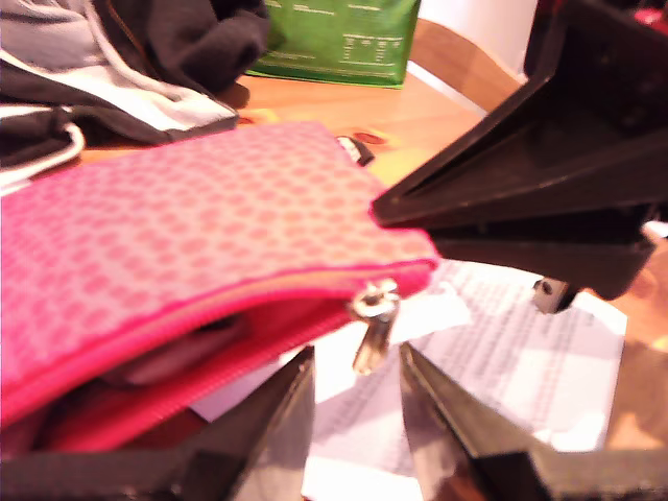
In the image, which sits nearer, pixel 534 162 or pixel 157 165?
pixel 534 162

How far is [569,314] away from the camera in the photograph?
284 mm

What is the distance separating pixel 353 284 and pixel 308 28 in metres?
0.40

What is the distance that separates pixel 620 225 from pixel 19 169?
0.31m

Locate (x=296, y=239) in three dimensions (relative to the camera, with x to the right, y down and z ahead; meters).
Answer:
(-0.011, -0.004, 0.116)

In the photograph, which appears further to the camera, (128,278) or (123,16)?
(123,16)

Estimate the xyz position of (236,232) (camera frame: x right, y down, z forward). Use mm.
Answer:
(-28, -6, 125)

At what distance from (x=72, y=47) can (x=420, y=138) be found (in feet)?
0.94

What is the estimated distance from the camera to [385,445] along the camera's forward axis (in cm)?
19.8

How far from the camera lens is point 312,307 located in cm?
12.0

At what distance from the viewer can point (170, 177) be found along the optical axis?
0.16m

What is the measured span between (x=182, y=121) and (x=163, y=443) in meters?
0.24

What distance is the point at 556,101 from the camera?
0.470ft

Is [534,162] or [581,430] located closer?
[534,162]

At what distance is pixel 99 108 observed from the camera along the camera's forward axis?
31.3 centimetres

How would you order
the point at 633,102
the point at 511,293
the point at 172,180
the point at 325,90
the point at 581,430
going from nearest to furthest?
the point at 633,102 → the point at 172,180 → the point at 581,430 → the point at 511,293 → the point at 325,90

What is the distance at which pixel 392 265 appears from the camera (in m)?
0.11

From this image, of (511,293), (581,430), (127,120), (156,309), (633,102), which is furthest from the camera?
(127,120)

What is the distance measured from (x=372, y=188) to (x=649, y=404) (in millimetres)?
205

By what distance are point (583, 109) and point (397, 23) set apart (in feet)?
1.22

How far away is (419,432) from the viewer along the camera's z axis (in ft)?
0.36

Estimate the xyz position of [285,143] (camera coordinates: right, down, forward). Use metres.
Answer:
(-0.020, -0.039, 0.165)

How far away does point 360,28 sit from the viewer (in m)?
0.46
